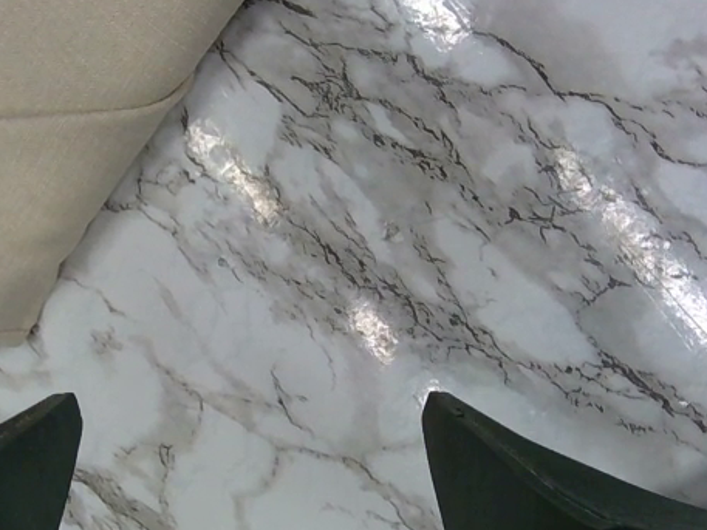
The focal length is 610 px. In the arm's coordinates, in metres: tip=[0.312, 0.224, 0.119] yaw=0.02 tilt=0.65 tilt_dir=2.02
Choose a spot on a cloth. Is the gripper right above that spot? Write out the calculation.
Cloth: pixel (71, 53)
Spot straight below the gripper: (335, 306)
Error right in the image ≈ -0.091 m
Error up in the image ≈ 0.095 m
Image right, in the arm's axes = (cos(yaw), sin(yaw)) = (cos(0.02), sin(0.02)) = (1.000, 0.020)
Image up, in the arm's axes = (-sin(yaw), cos(yaw)) = (-0.020, 1.000)
Move = error right * image right + error up * image up = -0.091 * (1.000, 0.020) + 0.095 * (-0.020, 1.000) = (-0.093, 0.093) m
Target = tip + move = (0.312, 0.224) + (-0.093, 0.093) = (0.219, 0.317) m
Length of the move = sqrt((-0.093)^2 + 0.093^2) = 0.132 m
Lined up (within 0.02 m)? 0.132 >= 0.02, so no
